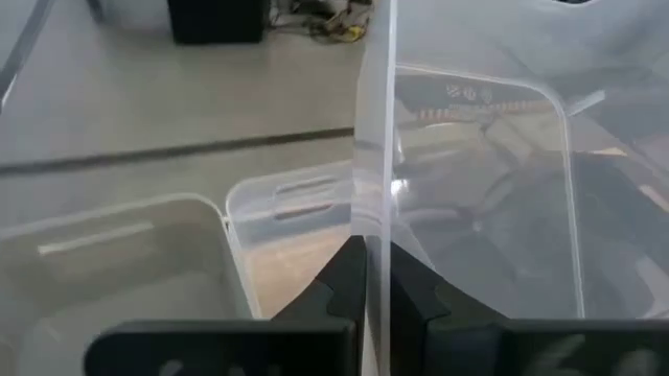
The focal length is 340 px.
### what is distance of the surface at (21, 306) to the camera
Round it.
about 0.3m

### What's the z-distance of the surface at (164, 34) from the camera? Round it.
about 2.3m

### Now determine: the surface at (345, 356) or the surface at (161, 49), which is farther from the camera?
the surface at (161, 49)

